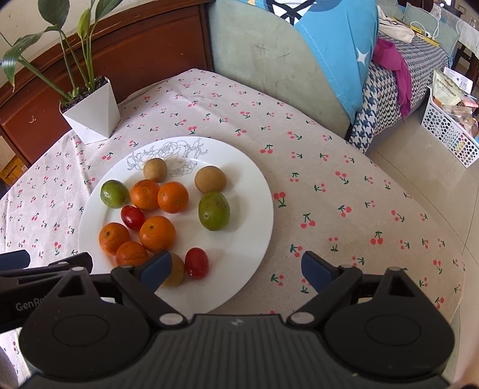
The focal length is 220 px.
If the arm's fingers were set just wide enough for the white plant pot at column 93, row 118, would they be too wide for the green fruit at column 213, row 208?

yes

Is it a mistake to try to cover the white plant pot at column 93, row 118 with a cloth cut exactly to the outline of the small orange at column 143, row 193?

yes

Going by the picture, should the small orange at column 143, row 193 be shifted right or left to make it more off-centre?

left

